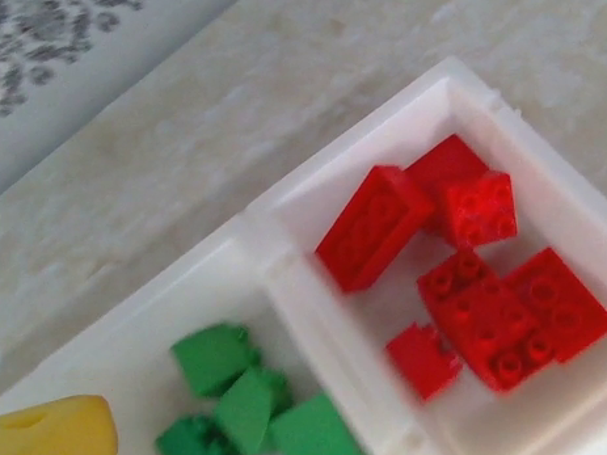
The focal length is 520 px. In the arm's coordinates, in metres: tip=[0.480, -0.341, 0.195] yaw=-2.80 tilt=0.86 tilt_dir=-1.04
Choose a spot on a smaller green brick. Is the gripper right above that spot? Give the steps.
Smaller green brick: pixel (214, 354)
Going straight down, the gripper lands at: (427, 435)
Error right in the picture ≈ -0.114 m
Error up in the picture ≈ 0.040 m
Picture right, in the arm's axes = (cos(yaw), sin(yaw)) = (cos(-2.80), sin(-2.80)) = (-0.942, -0.335)
Picture up, in the arm's axes = (-sin(yaw), cos(yaw)) = (0.335, -0.942)
Move = error right × picture right + error up × picture up = -0.114 × (-0.942, -0.335) + 0.040 × (0.335, -0.942) = (0.121, 0.001) m
Goal = tip + move = (0.480, -0.341) + (0.121, 0.001) = (0.601, -0.340) m
Length of the move = √(0.121² + 0.001²) = 0.121 m
Lined up (within 0.02 m)? 0.121 ≥ 0.02, so no
